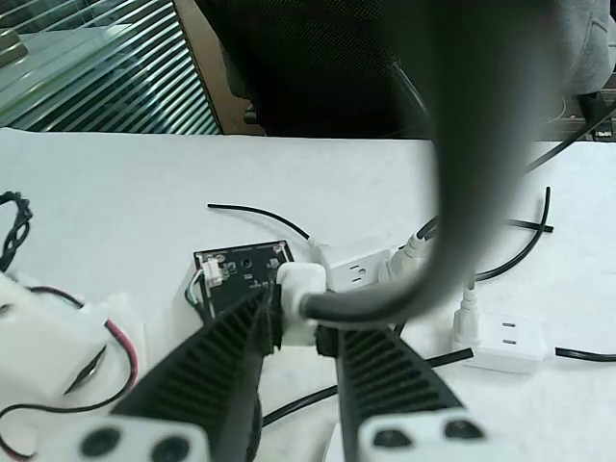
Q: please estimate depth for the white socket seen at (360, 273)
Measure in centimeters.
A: 31 cm
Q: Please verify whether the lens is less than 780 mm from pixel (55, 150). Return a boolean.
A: true
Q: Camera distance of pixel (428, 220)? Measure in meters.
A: 0.36 m
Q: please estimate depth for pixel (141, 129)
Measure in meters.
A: 0.96 m
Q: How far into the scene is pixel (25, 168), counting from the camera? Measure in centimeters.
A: 53 cm
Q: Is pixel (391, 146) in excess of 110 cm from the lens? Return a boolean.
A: false
